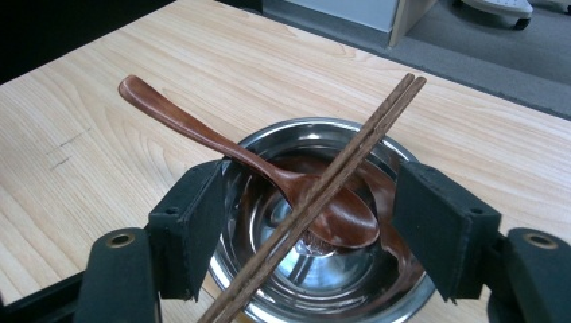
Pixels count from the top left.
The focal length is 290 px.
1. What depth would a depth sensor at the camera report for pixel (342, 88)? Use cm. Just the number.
30.2
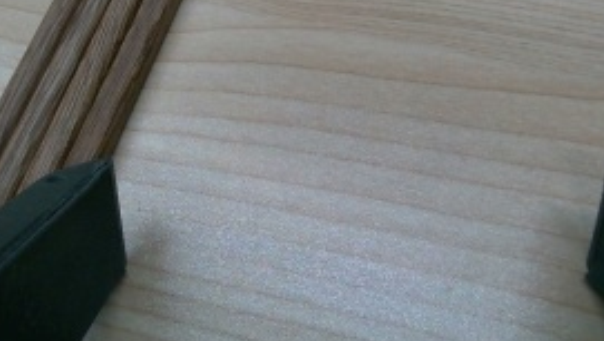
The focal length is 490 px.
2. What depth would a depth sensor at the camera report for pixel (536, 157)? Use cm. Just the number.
10.6
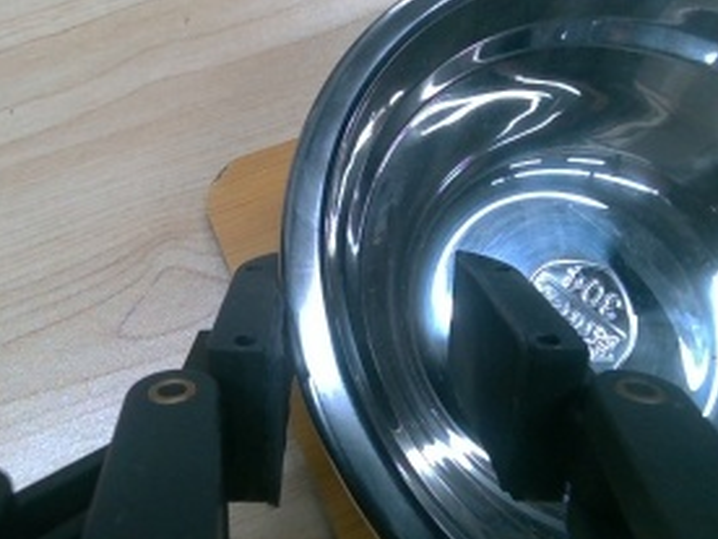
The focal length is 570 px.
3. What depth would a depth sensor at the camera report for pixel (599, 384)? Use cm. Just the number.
7.0
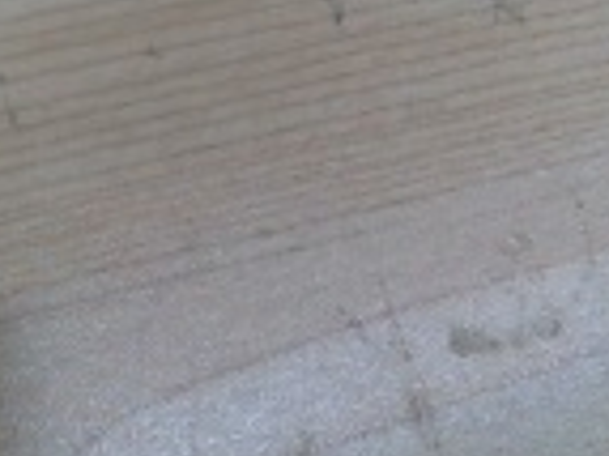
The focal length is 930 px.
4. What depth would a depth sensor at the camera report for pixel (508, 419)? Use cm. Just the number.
9.7
